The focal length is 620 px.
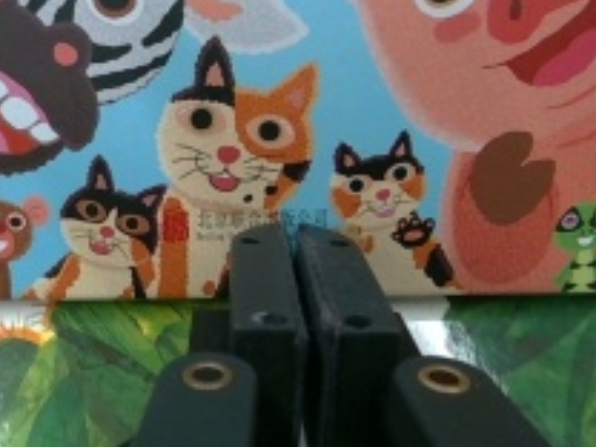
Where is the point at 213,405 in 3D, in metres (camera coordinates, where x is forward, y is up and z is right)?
(0.059, -0.018, -0.008)

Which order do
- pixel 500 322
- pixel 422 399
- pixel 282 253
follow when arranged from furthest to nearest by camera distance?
pixel 500 322
pixel 282 253
pixel 422 399

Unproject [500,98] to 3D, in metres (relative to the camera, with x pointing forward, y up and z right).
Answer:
(0.095, 0.018, 0.029)

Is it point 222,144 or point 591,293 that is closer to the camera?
point 222,144

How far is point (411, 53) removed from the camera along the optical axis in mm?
91

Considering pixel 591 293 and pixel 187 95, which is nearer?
pixel 187 95

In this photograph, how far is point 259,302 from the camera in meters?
0.074

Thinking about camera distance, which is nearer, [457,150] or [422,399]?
[422,399]

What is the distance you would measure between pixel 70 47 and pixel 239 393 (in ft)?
0.181

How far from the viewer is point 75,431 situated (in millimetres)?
98

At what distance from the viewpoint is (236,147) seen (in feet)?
0.304

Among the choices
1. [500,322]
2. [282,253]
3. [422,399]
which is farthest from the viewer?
[500,322]

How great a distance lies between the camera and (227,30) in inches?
3.44

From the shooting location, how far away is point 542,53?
9.4cm

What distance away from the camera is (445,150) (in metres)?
0.096

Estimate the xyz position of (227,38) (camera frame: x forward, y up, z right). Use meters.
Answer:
(0.088, 0.026, -0.010)

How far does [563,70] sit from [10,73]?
80 mm

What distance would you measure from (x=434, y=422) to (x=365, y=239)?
44mm

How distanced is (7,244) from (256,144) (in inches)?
1.66

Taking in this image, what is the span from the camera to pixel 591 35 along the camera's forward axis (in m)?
0.094

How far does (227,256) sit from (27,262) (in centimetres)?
3.2

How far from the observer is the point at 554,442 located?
0.107 meters

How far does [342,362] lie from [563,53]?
57mm
